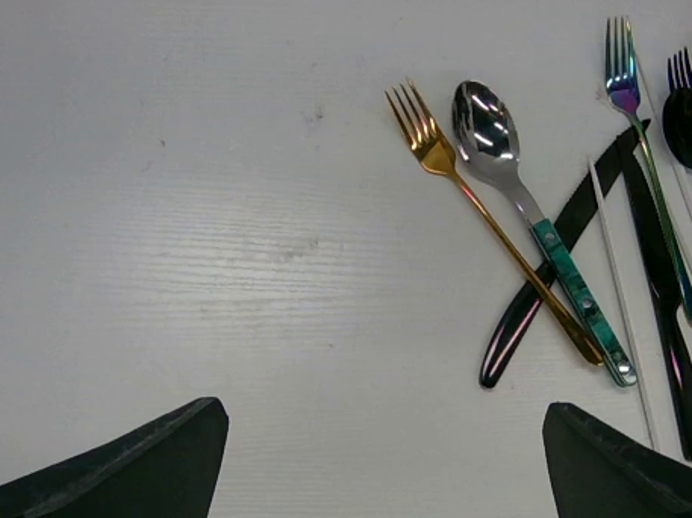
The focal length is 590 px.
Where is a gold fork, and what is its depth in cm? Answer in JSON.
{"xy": [427, 140], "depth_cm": 36.8}
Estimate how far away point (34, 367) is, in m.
0.321
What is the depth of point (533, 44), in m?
0.393
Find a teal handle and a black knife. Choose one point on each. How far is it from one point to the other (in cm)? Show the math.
Teal handle: pixel (568, 274), depth ≈ 35.8 cm
Black knife: pixel (665, 294), depth ≈ 37.8 cm
Difference in the image plane ≈ 6.9 cm
Depth difference = 37.8 - 35.8 = 2.0 cm
Straight-line distance = √(difference in the image plane² + depth difference²) = √(6.9² + 2.0²) = 7.2 cm
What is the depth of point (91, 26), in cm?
35.2
